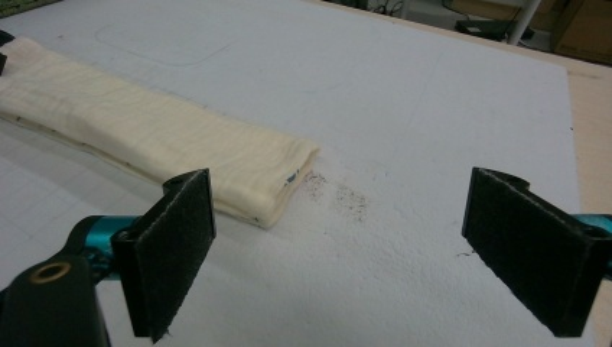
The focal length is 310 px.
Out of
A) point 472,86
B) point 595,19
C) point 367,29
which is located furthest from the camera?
point 595,19

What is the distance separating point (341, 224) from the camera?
0.185 metres

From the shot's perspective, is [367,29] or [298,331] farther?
[367,29]

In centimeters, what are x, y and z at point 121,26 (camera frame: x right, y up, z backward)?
(-21.2, 16.9, -35.9)

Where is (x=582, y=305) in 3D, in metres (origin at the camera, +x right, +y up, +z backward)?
(0.057, -0.027, -0.064)

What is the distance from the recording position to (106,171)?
0.206 meters

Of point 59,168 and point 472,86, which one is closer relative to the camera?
point 59,168

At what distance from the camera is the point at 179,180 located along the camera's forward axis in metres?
0.091

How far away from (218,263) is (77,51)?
0.962ft

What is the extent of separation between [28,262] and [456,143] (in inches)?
11.00

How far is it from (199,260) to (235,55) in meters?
0.275

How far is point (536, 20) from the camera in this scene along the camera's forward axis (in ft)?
6.609

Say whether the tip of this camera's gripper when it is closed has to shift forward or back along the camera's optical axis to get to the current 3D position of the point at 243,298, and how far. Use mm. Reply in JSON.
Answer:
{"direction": "forward", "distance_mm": 41}

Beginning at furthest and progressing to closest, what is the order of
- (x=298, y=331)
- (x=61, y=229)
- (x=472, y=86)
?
(x=472, y=86)
(x=61, y=229)
(x=298, y=331)

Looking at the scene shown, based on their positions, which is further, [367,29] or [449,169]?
[367,29]

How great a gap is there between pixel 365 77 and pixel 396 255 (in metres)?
0.188

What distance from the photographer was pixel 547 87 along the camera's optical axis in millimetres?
303

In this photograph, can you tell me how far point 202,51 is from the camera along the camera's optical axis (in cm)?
32.5

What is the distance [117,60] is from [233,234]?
24.2 cm

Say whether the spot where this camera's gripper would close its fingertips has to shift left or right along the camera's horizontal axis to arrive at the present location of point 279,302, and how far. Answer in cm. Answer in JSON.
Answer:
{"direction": "left", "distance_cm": 2.2}

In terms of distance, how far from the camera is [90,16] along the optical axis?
375mm

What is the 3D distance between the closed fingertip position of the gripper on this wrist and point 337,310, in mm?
72

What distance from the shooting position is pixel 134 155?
0.213 m

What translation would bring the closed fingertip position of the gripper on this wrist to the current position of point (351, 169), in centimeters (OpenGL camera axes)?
(2.3, 0.9, -10.4)

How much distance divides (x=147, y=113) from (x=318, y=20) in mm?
245

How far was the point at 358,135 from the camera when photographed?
0.794 feet

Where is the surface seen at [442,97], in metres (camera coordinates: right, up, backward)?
(0.123, 0.068, -0.282)
